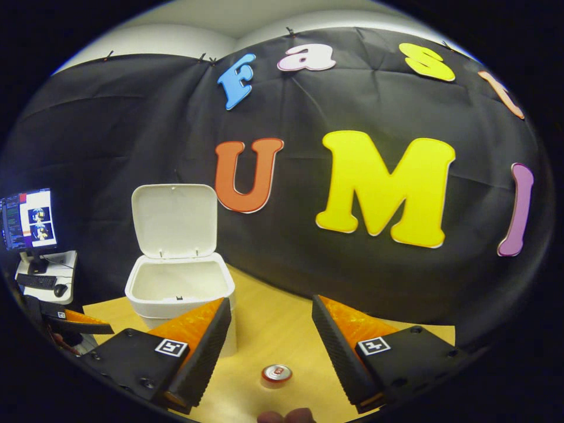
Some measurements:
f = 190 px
<question>Any idea how far the surface at column 239, row 358 is from the surface at column 392, row 275? I need it in millimeters. Leave out the unit.</question>
<answer>475</answer>
<question>What's farther from the viewpoint: the surface at column 392, row 260 or the surface at column 192, row 86?</question>
<answer>surface at column 192, row 86</answer>
<question>How far is the surface at column 392, row 275 from me, looking through this camera? I need it in millimeters. Leave out the unit.</question>
<answer>415</answer>
